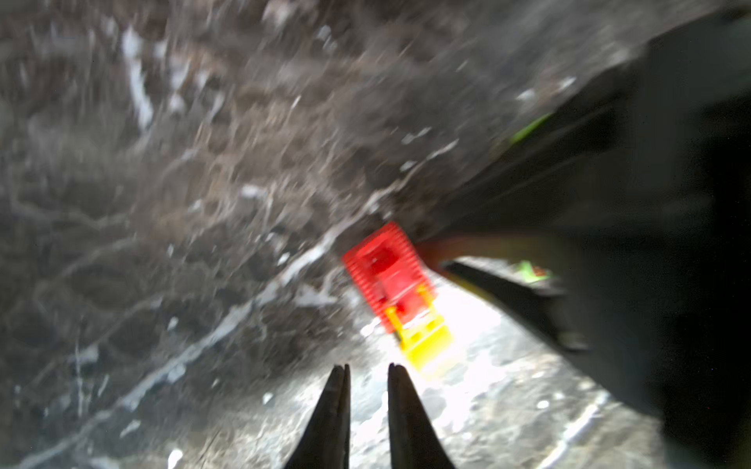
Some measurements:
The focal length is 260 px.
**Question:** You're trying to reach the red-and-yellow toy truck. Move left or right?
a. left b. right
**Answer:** b. right

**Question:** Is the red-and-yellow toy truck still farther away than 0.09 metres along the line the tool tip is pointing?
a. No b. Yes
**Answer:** a. No

